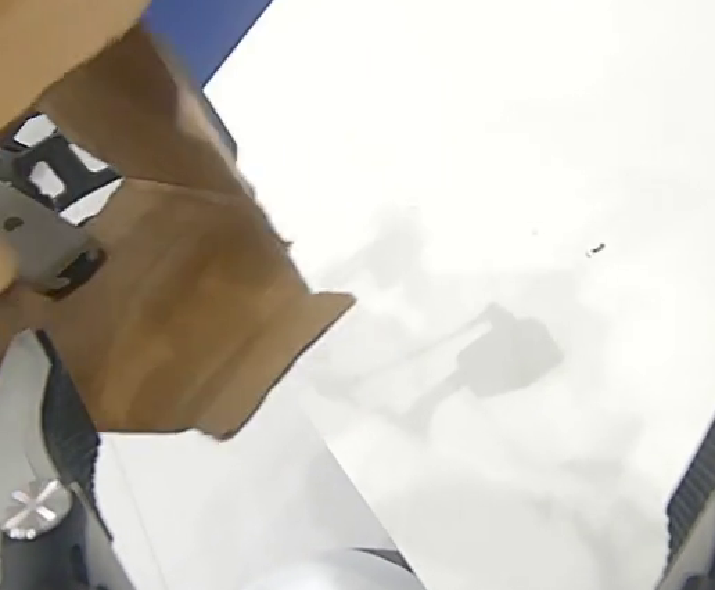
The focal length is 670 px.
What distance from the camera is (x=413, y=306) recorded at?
0.445 m

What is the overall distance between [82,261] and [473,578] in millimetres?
272

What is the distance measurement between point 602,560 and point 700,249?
0.557 ft

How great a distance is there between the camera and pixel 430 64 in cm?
52.5

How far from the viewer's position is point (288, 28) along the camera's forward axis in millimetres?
657

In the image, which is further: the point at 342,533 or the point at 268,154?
the point at 342,533

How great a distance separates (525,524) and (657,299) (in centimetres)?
13.9

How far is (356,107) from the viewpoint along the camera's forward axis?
0.555 meters

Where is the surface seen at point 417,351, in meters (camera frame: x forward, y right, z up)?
(0.430, 0.043, -0.035)

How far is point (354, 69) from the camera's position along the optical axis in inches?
22.65

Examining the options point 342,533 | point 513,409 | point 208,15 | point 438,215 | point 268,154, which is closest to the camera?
point 513,409

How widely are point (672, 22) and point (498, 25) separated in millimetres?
128

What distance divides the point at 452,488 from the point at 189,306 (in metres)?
0.258

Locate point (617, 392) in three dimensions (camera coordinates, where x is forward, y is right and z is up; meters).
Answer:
(0.351, 0.140, -0.051)

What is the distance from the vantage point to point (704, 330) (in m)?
0.338

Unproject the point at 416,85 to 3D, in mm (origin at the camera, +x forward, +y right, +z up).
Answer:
(524, 51, 167)

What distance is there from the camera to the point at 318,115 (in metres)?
0.577

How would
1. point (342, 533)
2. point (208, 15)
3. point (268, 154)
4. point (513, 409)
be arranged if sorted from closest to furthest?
point (513, 409) → point (268, 154) → point (342, 533) → point (208, 15)

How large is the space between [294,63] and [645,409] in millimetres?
449

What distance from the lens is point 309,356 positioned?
479 mm

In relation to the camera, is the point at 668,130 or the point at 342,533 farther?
the point at 342,533

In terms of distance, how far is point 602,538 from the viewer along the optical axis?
1.081ft

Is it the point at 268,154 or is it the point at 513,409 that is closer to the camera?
the point at 513,409
